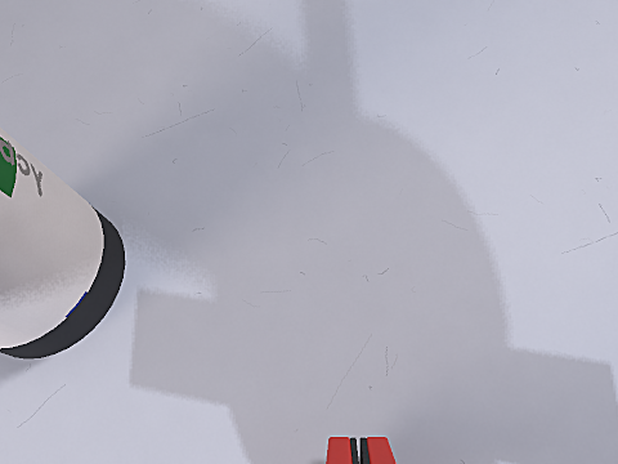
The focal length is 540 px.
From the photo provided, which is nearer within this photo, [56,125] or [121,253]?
[121,253]

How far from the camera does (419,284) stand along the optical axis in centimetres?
17.3

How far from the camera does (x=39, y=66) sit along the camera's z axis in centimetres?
26.3

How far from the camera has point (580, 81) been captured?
0.193m

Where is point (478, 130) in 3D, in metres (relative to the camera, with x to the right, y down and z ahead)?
(0.061, -0.036, 0.194)

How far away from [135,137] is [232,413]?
12.3cm

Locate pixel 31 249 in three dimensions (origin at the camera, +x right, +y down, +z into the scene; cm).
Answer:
(-7.9, 0.5, 15.6)

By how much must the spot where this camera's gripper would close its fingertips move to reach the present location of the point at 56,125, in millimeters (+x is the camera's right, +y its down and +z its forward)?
(-125, -109, 97)

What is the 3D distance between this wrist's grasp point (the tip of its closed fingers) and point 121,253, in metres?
0.113

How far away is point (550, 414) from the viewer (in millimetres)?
149

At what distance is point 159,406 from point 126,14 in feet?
0.625

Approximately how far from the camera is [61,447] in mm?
175

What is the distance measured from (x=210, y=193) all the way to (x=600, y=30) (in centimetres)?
15.9

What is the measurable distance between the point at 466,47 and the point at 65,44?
0.190 metres

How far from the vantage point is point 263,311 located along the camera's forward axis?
181 mm

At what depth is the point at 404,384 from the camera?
16.0 centimetres

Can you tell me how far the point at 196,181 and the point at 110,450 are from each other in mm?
99

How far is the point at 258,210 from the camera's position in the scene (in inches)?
7.82

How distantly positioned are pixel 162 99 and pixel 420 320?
14.5cm

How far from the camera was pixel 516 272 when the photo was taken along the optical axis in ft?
0.551

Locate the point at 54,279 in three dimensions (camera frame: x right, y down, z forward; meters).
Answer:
(-0.078, 0.014, 0.167)
